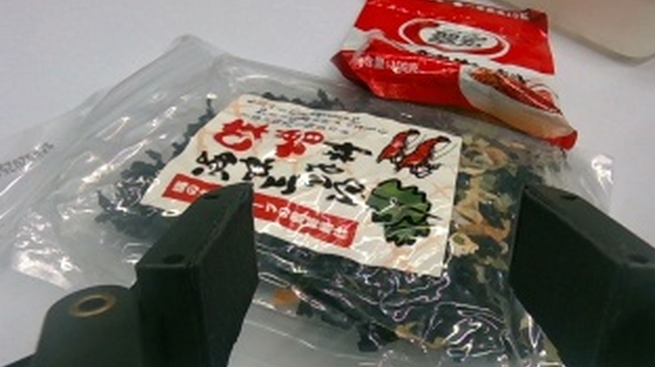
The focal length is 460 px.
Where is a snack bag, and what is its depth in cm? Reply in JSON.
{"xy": [496, 74], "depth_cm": 25.5}
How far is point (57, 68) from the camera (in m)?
0.267
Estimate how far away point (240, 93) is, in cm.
25.0
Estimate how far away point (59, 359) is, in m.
0.061
